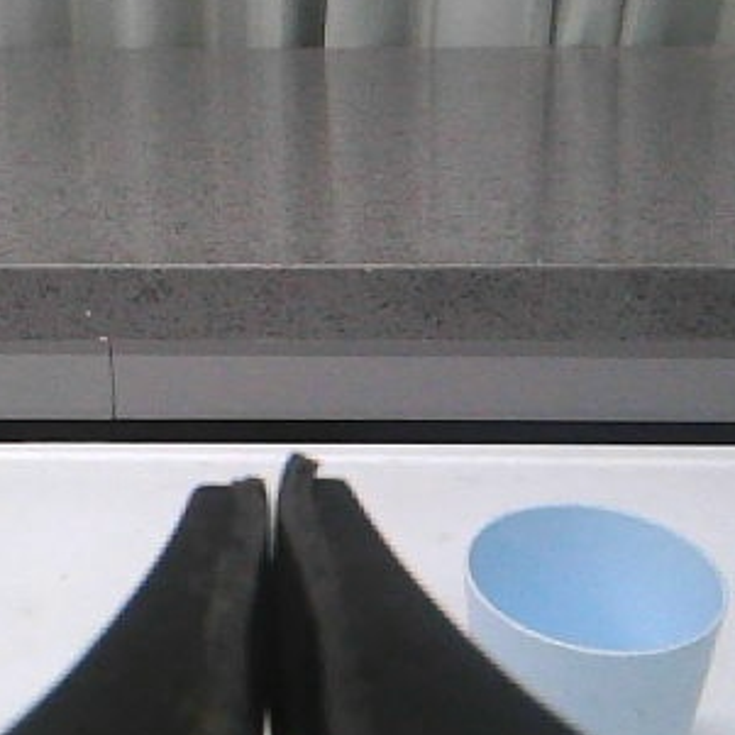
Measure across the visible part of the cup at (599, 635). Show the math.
True size ≈ 6.6 cm
Endpoints: (469, 600), (706, 665)
Size in pixels = √((706 - 469)² + (665 - 600)²) = 246 px
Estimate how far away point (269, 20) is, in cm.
114.8
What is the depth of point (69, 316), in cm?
57.5
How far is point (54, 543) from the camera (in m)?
0.510
